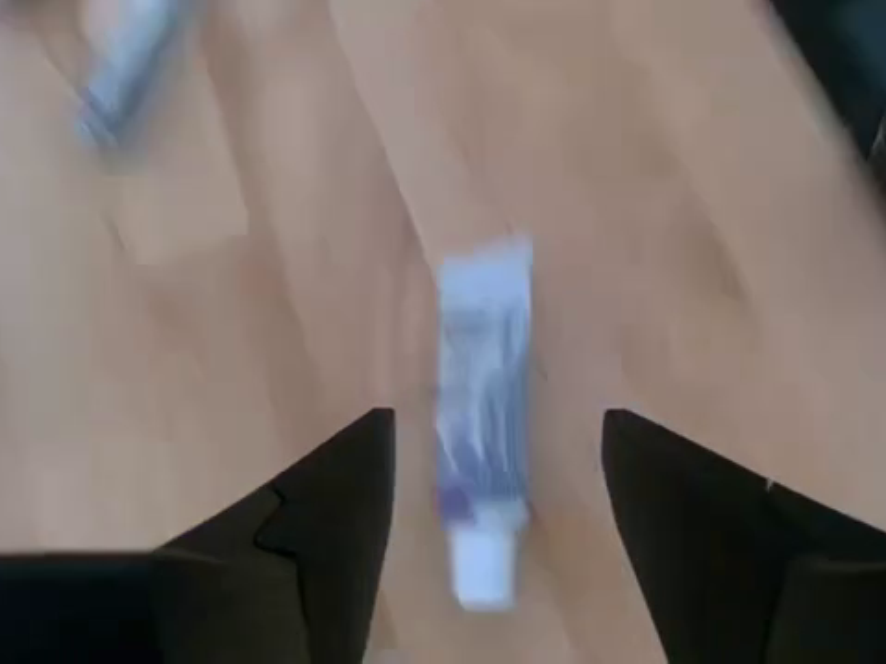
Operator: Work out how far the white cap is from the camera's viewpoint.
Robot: 6.3 in.
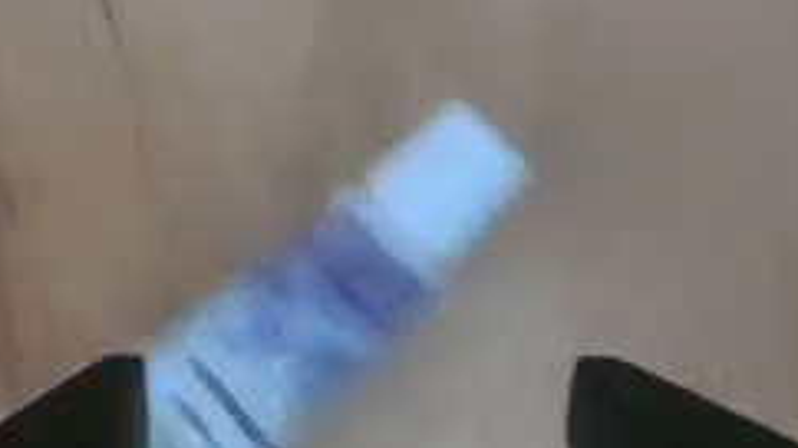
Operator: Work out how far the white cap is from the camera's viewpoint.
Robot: 6.6 in.
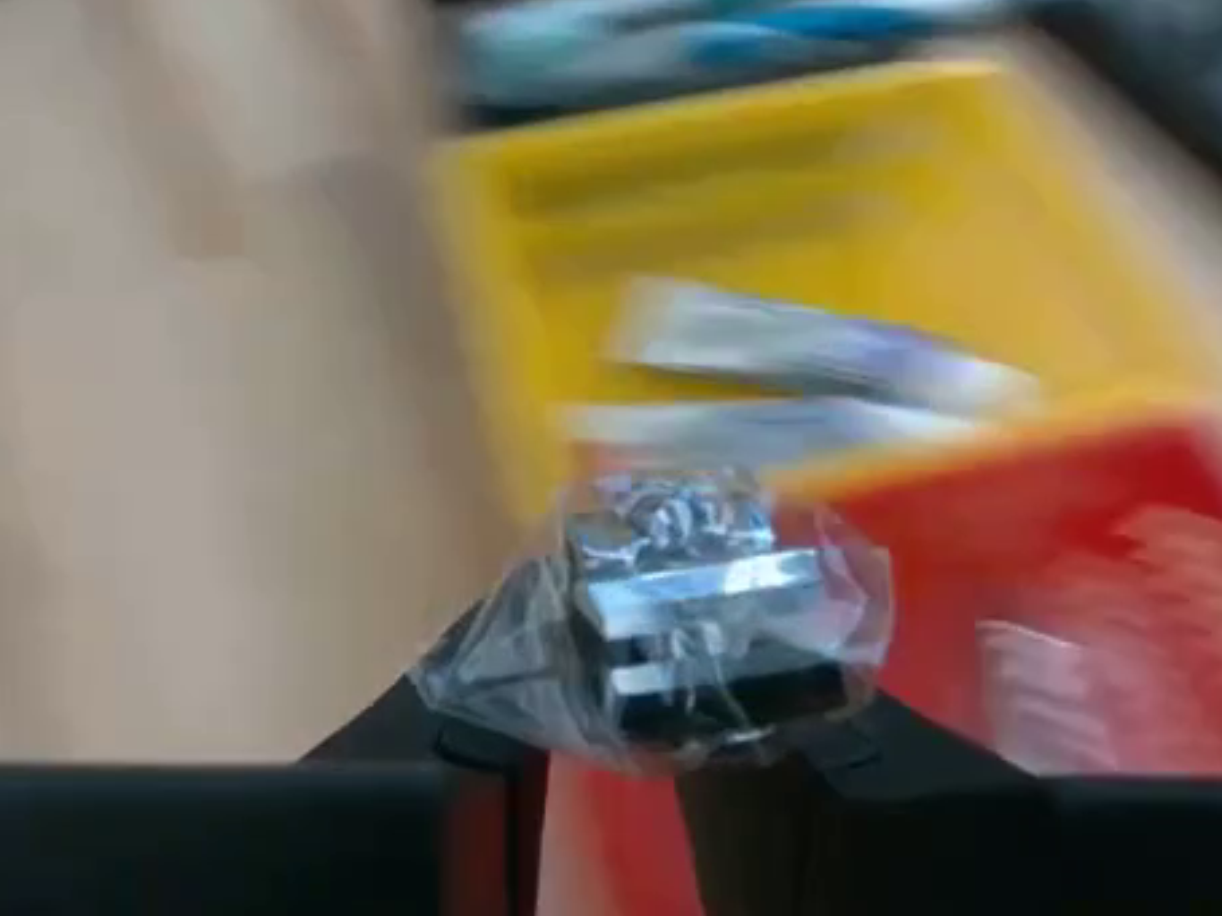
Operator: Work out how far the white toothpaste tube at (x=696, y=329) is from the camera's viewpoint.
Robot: 9.9 in.
